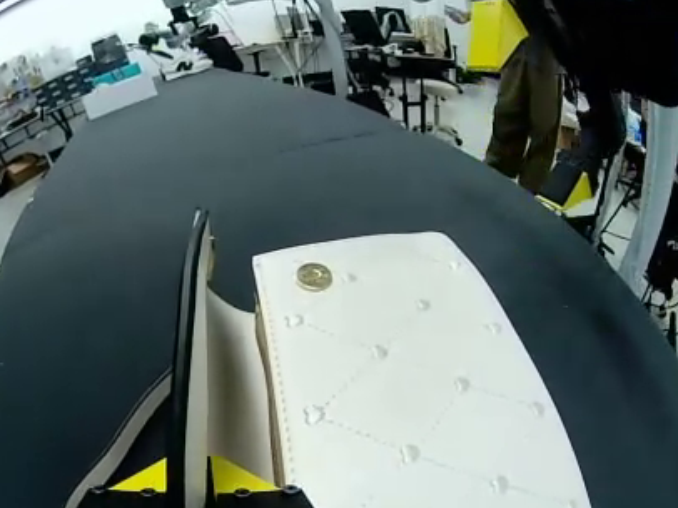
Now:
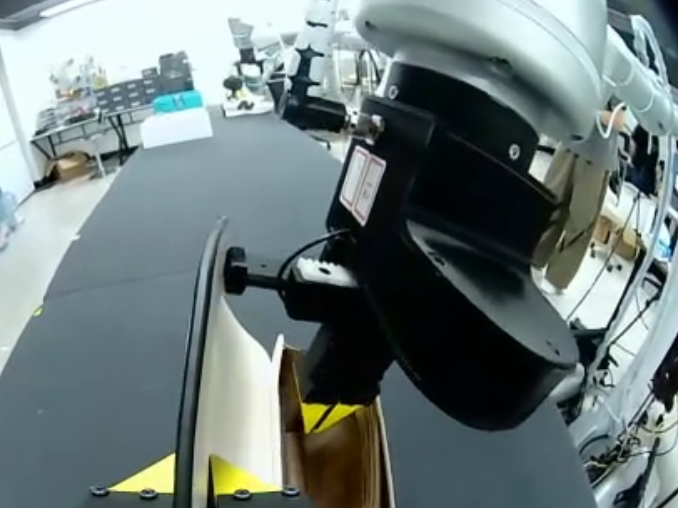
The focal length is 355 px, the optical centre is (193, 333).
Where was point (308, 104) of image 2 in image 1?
moved
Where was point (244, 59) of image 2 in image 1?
[177, 18]
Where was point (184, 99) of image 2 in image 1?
[123, 71]
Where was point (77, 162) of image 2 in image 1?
[27, 164]
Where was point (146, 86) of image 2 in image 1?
[82, 75]
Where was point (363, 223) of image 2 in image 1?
moved
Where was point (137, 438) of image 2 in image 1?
[123, 359]
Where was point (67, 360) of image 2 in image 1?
[30, 304]
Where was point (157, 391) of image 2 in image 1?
[139, 303]
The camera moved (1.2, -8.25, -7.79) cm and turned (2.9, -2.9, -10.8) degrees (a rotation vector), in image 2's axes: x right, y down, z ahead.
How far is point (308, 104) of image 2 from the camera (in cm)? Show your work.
Same point in image 1: it moved, so can't triangulate
Estimated depth ≈ 10.1 cm
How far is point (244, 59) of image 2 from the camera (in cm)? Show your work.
Same point in image 1: (177, 18)
Lens distortion: too large to triangulate
Estimated depth ≈ 139.7 cm
